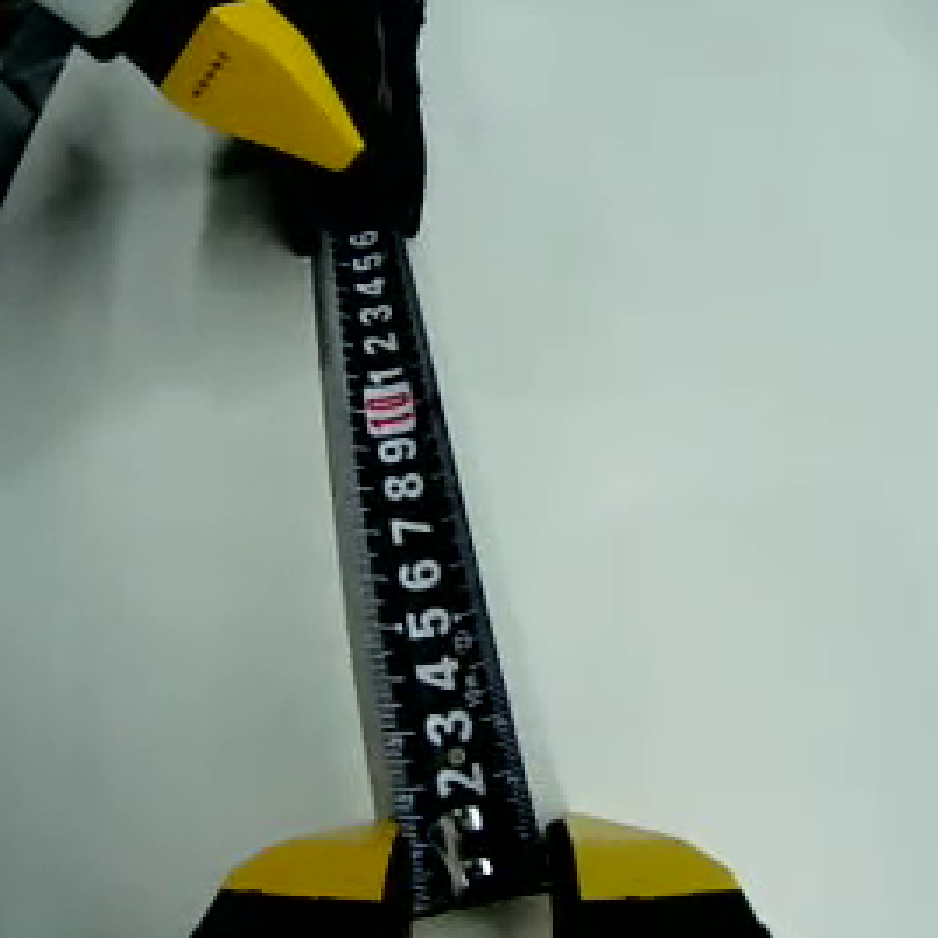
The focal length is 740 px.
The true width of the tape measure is 2.5 cm.
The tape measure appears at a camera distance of 12.9 cm.
